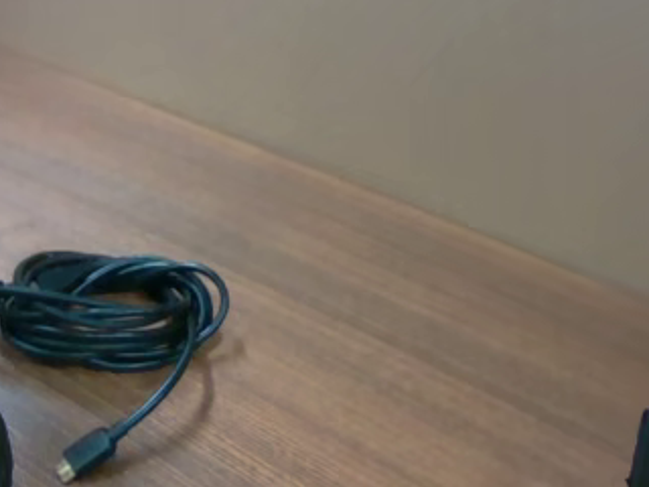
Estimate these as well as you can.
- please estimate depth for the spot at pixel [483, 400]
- The spot at pixel [483, 400] sits about 0.420 m away.
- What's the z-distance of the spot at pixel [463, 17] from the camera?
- Maybe 0.581 m.
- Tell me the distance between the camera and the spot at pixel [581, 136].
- The camera is 0.571 m from the spot at pixel [581, 136].
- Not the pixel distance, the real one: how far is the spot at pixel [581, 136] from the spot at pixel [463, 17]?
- Approximately 0.150 m.
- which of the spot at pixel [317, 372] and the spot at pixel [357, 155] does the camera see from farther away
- Farther: the spot at pixel [357, 155]
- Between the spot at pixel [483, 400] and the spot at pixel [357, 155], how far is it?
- Close to 0.328 m.
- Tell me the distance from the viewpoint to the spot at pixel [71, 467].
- Roughly 0.310 m.
